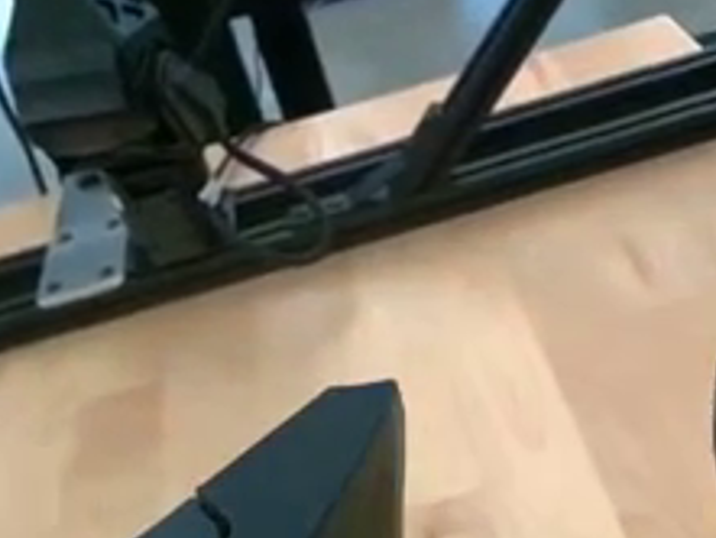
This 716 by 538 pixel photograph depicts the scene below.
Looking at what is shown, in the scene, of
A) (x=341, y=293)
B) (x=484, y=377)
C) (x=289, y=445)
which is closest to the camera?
(x=289, y=445)

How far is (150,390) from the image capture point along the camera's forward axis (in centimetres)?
54.8

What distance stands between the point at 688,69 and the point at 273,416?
1.082ft

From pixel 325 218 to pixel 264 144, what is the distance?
0.487 feet

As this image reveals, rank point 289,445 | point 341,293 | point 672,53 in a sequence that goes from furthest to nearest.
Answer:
point 672,53
point 341,293
point 289,445

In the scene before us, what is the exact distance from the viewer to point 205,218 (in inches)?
23.56

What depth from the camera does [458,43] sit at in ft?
8.54

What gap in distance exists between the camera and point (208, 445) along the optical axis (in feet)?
1.65

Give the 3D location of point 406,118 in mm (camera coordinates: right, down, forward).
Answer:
(34, -102, 704)

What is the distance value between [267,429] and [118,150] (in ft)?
0.57

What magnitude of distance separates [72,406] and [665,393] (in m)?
0.30

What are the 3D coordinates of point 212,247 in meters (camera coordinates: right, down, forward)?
(-0.081, -0.013, 0.604)

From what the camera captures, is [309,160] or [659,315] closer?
[659,315]

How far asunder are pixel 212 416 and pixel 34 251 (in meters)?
0.20

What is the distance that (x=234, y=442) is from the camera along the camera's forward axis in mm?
499

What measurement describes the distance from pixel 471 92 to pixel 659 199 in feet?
0.39

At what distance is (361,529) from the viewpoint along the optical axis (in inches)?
3.25

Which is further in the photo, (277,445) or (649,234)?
(649,234)

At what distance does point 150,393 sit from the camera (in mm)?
545

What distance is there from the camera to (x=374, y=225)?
59.8 centimetres

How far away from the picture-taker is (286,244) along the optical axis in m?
0.60

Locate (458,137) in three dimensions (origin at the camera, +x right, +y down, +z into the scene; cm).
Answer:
(5.7, -7.3, 58.0)

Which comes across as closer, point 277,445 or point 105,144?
point 277,445
